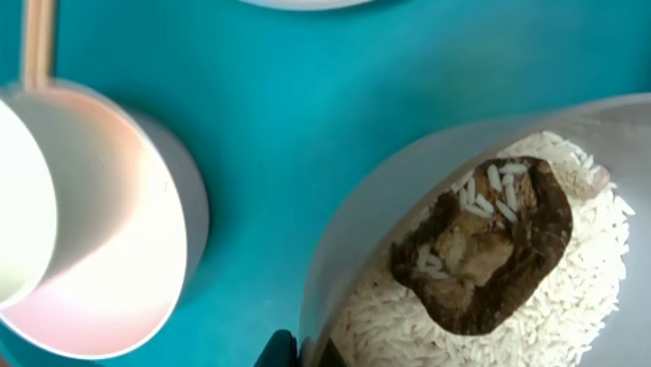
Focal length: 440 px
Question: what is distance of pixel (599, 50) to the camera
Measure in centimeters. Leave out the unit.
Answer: 17.9

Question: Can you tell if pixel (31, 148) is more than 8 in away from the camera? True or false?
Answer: False.

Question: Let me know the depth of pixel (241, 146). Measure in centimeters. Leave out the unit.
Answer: 21.1

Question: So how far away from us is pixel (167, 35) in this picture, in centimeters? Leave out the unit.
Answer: 20.8

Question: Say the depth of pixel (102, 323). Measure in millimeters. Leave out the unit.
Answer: 191

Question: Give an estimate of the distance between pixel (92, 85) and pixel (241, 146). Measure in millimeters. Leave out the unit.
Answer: 86

